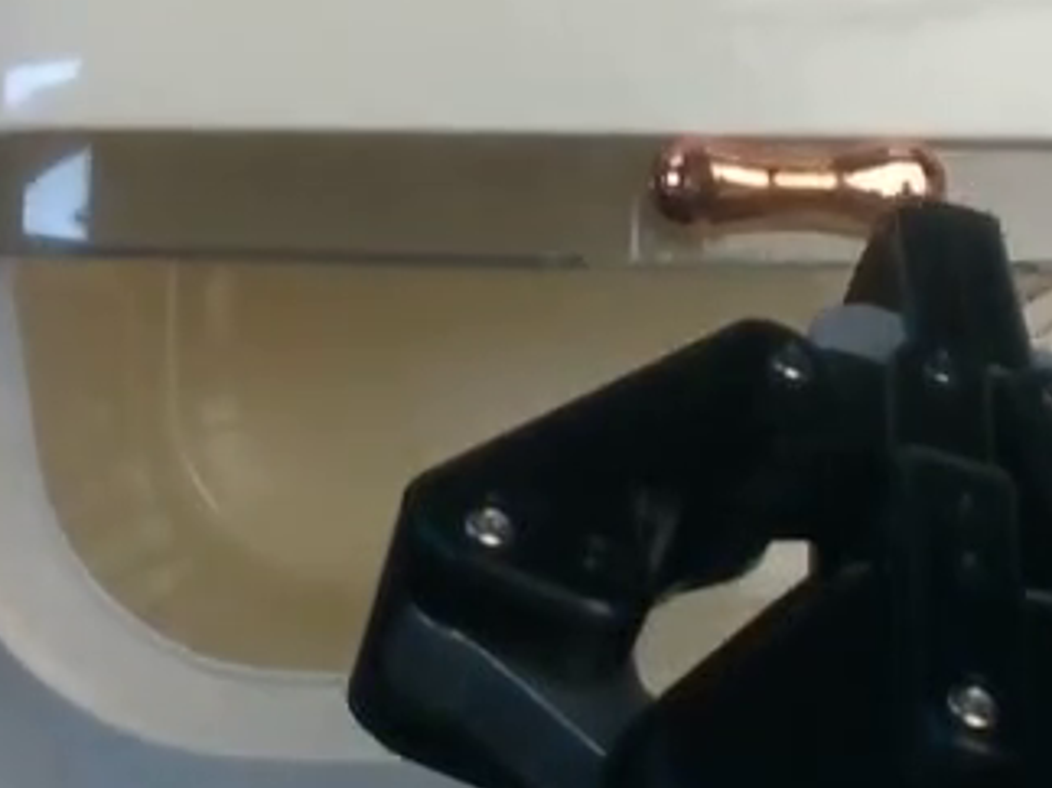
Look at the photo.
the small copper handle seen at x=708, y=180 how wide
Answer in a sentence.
To fit around the small copper handle seen at x=708, y=180, the fingers should spread 12 millimetres.

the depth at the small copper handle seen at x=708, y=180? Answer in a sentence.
Seen from the camera, the small copper handle seen at x=708, y=180 lies at a depth of 305 millimetres.

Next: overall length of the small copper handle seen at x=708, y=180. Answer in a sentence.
The real-world length of the small copper handle seen at x=708, y=180 comes to approximately 45 millimetres.

